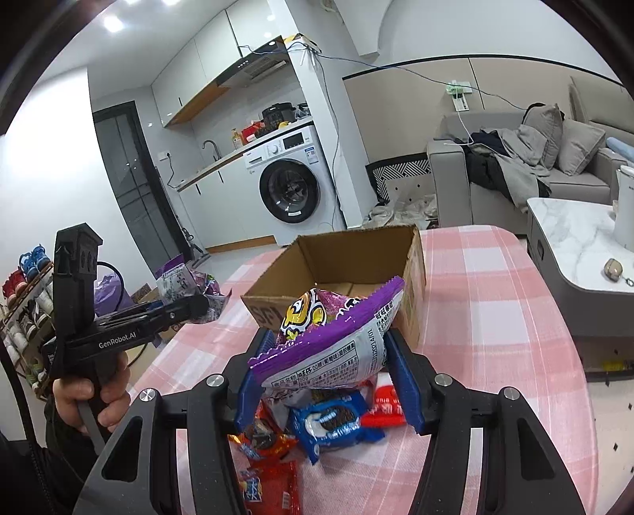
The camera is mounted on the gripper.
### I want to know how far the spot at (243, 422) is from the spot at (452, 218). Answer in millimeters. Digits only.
1463

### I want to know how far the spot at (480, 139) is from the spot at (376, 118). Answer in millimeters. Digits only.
987

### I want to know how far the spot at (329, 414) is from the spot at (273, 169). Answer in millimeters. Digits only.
1873

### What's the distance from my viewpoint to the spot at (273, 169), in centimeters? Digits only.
176.3

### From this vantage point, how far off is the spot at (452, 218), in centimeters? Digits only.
126.5

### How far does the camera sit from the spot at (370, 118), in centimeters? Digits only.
185.7

